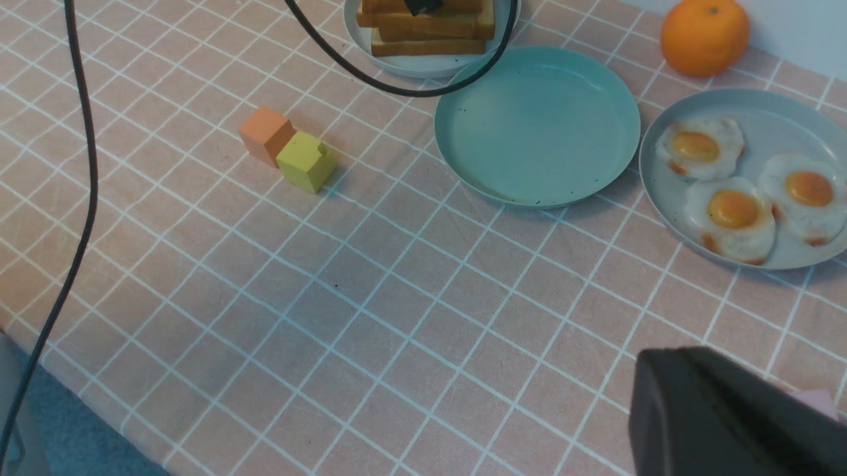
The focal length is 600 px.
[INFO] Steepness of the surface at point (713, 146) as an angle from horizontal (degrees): 15°
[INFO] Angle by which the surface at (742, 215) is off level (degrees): 7°
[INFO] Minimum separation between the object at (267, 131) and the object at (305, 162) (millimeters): 10 mm
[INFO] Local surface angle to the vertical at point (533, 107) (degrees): 90°
